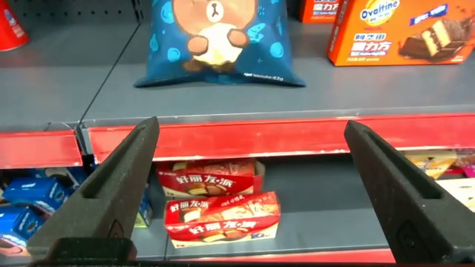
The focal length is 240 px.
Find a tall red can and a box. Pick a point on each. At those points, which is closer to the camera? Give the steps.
Tall red can: at (13, 36), depth ≈ 37.9 cm
Box: at (217, 219), depth ≈ 50.0 cm
Depths: 37.9 < 50.0
Closer to the camera: tall red can
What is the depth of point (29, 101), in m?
0.286
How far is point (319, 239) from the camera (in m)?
0.583
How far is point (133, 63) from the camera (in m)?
0.349
